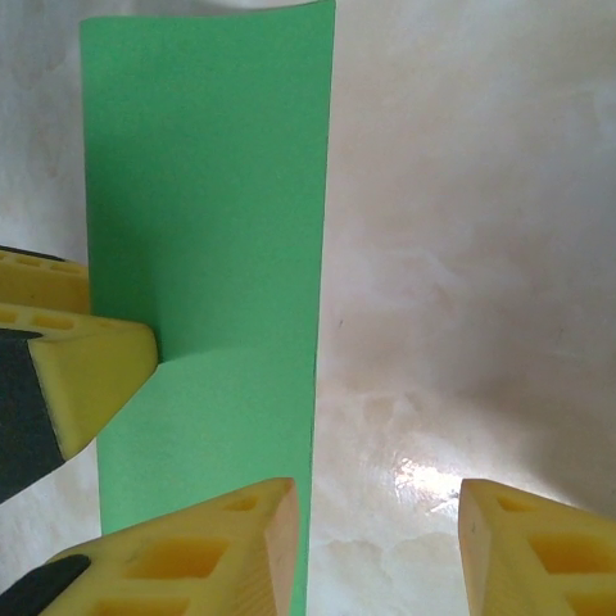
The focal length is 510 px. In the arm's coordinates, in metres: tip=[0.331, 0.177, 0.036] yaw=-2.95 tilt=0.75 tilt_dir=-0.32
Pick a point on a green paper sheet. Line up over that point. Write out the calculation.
Green paper sheet: pixel (205, 108)
Spot straight below the gripper: (451, 460)
Gap right in the image ≈ -0.077 m
Gap up in the image ≈ 0.088 m
Image right, in the arm's axes = (cos(yaw), sin(yaw)) = (cos(-2.95), sin(-2.95)) = (-0.982, -0.190)
Image up, in the arm's axes = (-sin(yaw), cos(yaw)) = (0.190, -0.982)
Move = gap right · image right + gap up · image up = -0.077 · (-0.982, -0.190) + 0.088 · (0.190, -0.982) = (0.092, -0.072) m
Goal = tip + move = (0.331, 0.177) + (0.092, -0.072) = (0.423, 0.105) m
Distance to move = √(0.092² + (-0.072)²) = 0.117 m
Already lined up (within 0.02 m)? 0.117 ≥ 0.02, so no
